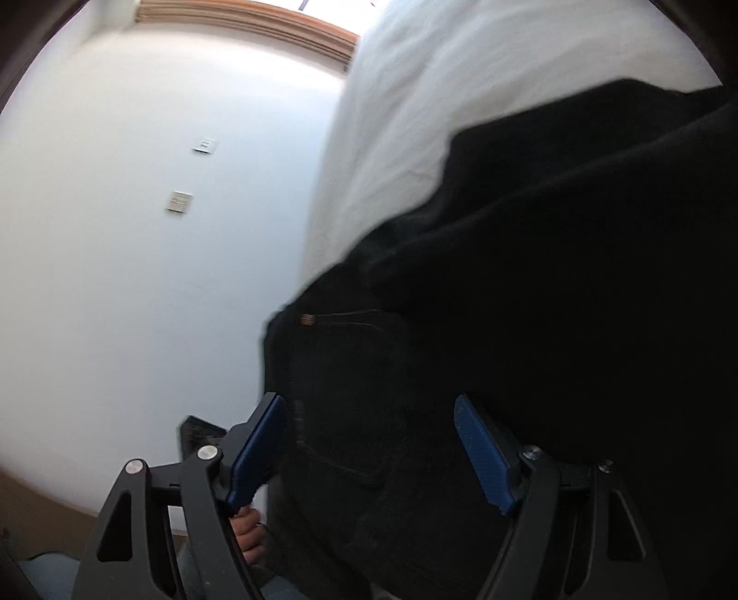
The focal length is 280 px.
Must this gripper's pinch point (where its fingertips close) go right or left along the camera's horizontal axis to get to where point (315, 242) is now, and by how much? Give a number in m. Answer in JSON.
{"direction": "left", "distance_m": 0.077}

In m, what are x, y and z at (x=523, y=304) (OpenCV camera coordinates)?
(0.065, -0.006, 0.105)

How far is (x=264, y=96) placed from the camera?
1.09 meters

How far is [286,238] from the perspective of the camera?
44.26 inches

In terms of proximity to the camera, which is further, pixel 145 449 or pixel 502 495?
pixel 145 449

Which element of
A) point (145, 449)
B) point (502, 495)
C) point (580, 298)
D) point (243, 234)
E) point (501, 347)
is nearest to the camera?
point (502, 495)

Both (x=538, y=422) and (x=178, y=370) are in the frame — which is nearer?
(x=538, y=422)

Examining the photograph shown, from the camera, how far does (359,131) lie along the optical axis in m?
0.34

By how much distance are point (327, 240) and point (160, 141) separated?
121.1 centimetres

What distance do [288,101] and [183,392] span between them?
1.52 m

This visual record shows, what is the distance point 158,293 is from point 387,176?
3.163 feet

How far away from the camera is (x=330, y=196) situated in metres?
0.38

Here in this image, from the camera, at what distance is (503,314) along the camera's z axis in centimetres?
11.4

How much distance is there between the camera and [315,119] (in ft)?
4.18

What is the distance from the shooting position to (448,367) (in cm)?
13.9

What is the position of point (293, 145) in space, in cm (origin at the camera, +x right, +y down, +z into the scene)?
(-37.6, -86.7, 118.3)

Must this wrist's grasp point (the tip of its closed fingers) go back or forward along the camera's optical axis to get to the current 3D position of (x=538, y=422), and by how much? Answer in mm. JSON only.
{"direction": "back", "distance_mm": 34}

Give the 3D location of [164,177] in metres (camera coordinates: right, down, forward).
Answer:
(-0.844, -0.585, 0.836)

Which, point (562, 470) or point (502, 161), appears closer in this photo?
point (562, 470)

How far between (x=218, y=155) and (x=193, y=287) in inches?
23.97

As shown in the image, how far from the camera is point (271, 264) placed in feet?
3.51

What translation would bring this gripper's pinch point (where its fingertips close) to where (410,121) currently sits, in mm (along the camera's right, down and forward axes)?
(41, -238, 106)

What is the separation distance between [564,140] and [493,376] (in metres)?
0.12

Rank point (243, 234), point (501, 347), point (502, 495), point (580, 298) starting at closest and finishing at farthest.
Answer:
point (502, 495) < point (580, 298) < point (501, 347) < point (243, 234)

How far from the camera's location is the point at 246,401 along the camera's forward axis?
947mm

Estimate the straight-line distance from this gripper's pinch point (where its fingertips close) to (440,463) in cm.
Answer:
5.5

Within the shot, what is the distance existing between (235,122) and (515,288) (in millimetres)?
1475
